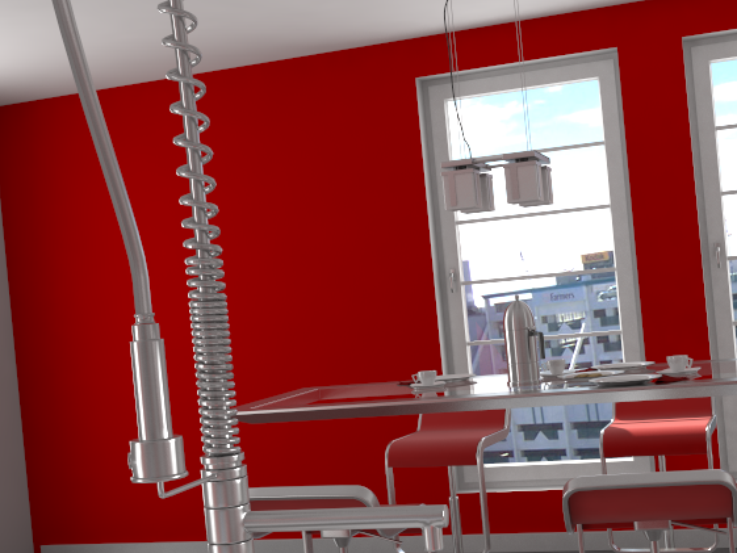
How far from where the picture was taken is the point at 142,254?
3.06ft

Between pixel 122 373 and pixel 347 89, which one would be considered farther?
pixel 122 373

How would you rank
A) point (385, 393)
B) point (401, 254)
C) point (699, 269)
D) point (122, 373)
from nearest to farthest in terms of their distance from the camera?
1. point (385, 393)
2. point (699, 269)
3. point (401, 254)
4. point (122, 373)

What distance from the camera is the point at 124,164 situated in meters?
6.40

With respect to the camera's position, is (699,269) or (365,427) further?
(365,427)

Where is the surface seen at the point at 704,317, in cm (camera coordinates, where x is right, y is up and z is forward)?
(158, -19, 546)

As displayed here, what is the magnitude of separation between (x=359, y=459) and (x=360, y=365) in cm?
48

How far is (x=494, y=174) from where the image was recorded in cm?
589

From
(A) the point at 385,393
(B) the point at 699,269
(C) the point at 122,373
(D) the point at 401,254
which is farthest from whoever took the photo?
(C) the point at 122,373

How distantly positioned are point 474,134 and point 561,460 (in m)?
1.70

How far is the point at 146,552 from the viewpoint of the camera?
6369 millimetres

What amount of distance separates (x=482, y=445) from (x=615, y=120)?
2016 millimetres

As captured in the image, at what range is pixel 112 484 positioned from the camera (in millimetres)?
6451

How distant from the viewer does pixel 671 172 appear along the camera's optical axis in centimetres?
550

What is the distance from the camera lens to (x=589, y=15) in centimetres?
561

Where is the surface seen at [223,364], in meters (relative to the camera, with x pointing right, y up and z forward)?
(-0.13, -0.08, 1.04)

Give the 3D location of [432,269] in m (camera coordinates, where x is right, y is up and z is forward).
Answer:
(0.32, 0.03, 5.87)

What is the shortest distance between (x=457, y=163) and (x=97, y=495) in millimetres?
3675

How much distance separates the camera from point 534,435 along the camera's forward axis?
19.2 feet

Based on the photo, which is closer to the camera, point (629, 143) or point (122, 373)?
point (629, 143)

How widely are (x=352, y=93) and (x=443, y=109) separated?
47cm

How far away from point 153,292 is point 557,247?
7.22 ft

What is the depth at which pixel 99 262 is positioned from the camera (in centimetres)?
646
